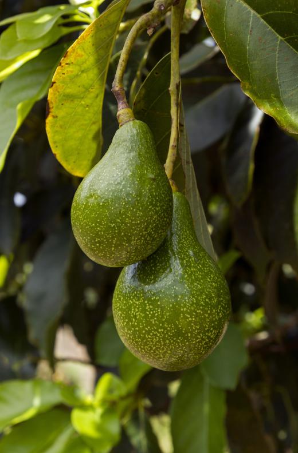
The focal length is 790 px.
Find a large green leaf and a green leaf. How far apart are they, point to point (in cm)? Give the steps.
Large green leaf: pixel (47, 289), depth ≈ 98.7 cm
Green leaf: pixel (194, 191), depth ≈ 61.1 cm
Difference in the image plane ≈ 19.4 cm
Depth difference = 98.7 - 61.1 = 37.6 cm
Straight-line distance = √(difference in the image plane² + depth difference²) = √(19.4² + 37.6²) = 42.3 cm
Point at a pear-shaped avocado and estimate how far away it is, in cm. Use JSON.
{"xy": [173, 299], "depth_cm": 52.8}
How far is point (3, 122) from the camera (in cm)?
64.2
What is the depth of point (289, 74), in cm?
53.4
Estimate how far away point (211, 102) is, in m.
0.912
